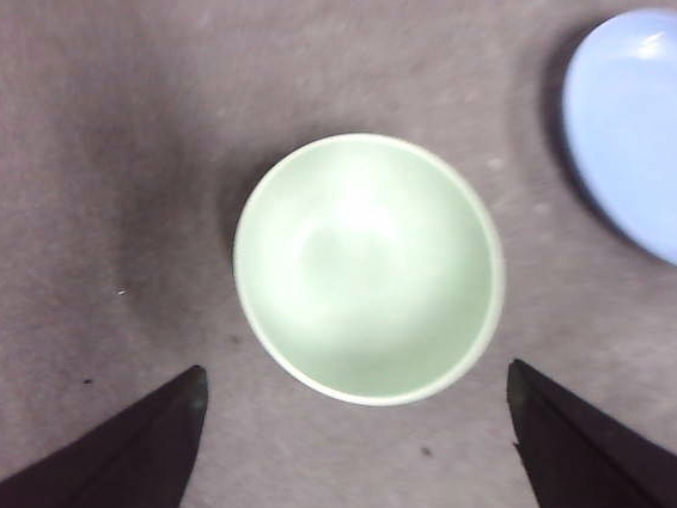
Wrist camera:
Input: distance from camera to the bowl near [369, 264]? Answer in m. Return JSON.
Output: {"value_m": 0.322}
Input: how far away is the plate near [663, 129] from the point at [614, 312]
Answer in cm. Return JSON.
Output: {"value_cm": 14.8}
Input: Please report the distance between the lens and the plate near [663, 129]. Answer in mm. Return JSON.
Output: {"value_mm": 393}
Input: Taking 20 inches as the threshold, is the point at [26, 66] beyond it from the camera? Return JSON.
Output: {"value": false}
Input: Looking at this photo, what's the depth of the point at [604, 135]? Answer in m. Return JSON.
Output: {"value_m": 0.379}
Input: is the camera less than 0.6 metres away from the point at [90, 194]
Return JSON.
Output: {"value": true}
